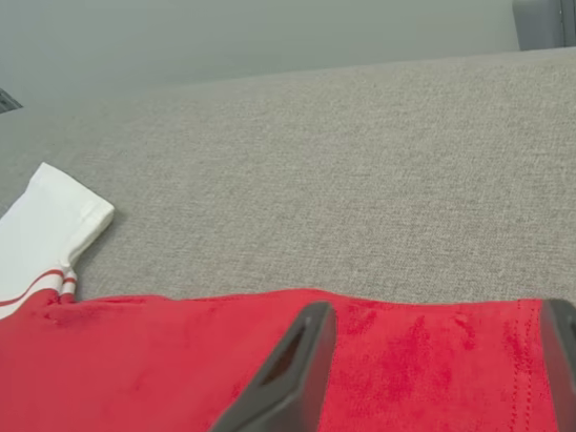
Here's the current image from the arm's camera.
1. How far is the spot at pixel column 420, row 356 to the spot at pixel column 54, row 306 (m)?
0.195 meters
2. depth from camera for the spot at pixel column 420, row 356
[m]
0.176 meters
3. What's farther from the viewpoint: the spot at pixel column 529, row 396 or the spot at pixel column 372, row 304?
the spot at pixel column 372, row 304
